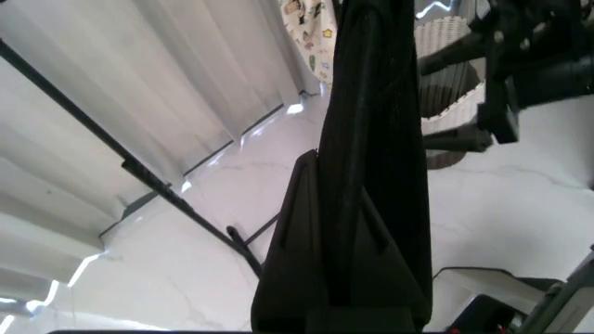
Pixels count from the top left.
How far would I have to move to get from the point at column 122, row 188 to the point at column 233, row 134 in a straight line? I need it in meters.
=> About 0.66 m.
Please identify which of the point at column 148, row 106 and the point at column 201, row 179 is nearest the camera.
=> The point at column 148, row 106.
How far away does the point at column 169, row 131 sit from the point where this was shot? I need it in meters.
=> About 1.55 m.
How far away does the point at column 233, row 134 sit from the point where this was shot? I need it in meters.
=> About 1.70 m.
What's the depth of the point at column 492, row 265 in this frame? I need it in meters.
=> About 1.05 m.
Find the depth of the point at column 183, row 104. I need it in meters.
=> About 1.49 m.
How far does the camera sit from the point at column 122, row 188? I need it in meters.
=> About 1.61 m.
